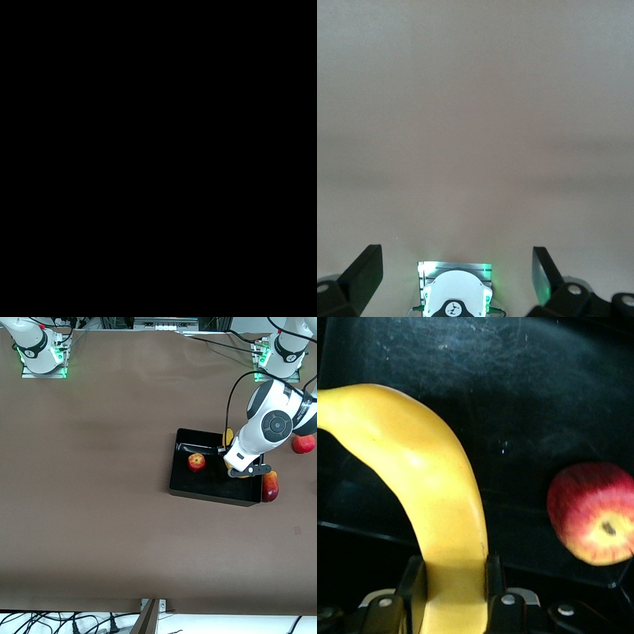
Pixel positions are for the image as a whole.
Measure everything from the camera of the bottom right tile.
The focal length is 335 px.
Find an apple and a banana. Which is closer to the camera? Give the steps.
Apple: pixel (600, 512), depth ≈ 22.2 cm
Banana: pixel (424, 487), depth ≈ 14.2 cm
Compare the depths: 14.2 < 22.2
Closer to the camera: banana
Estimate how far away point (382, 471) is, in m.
0.146
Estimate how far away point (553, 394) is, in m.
0.255
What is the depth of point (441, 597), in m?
0.150
